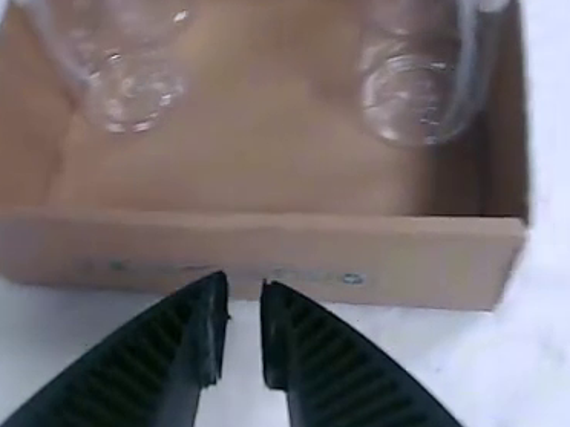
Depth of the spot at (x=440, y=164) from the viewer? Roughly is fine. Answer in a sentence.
The depth is 22cm.
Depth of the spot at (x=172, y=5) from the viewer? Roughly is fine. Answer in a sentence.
The depth is 26cm.
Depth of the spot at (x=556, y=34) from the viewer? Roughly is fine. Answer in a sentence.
The depth is 24cm.
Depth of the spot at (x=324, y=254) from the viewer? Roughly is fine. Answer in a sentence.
The depth is 17cm.
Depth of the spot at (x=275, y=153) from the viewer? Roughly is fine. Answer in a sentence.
The depth is 23cm.
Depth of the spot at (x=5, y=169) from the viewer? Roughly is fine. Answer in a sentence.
The depth is 21cm.
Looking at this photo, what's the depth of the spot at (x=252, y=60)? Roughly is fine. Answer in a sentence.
The depth is 25cm.
